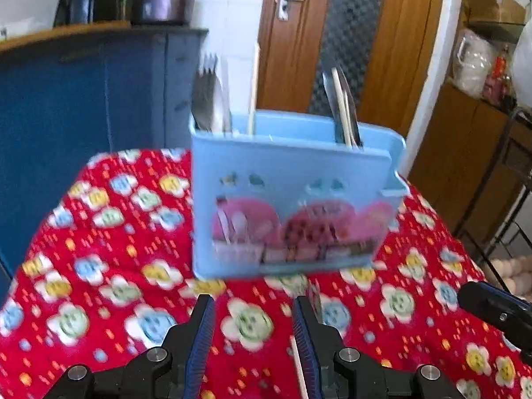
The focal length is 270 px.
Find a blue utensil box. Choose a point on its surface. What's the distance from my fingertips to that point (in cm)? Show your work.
Where the fingertips would meet: at (255, 303), depth ≈ 13.1 cm
Blue utensil box: at (284, 199), depth ≈ 19.4 cm
Forward = object depth − fingertip depth = 19.4 − 13.1 = 6.3 cm
Right of the fingertips ≈ 2.1 cm
Down from the fingertips ≈ -5.8 cm
Total distance = √(forward² + right² + down²) = √(6.3² + 2.1² + (-5.8)²) = 8.8 cm
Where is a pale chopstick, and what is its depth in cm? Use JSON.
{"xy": [250, 127], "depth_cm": 21.6}
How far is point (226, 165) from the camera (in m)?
0.174
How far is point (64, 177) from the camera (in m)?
0.539
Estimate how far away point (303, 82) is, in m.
1.190
